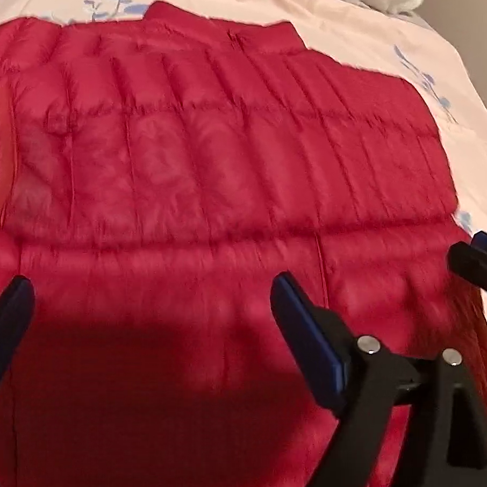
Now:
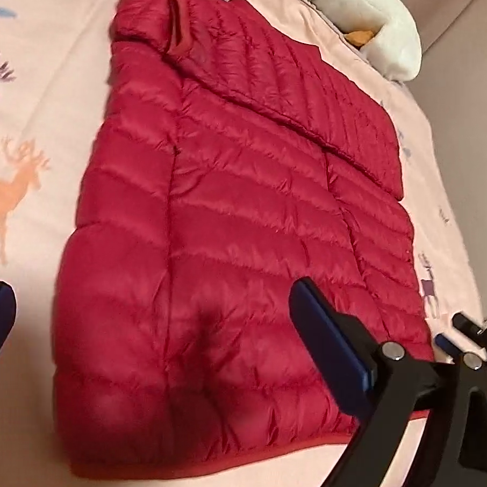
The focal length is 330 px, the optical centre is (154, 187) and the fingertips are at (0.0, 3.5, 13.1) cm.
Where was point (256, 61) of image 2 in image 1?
[145, 143]
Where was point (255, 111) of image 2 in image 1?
[160, 245]
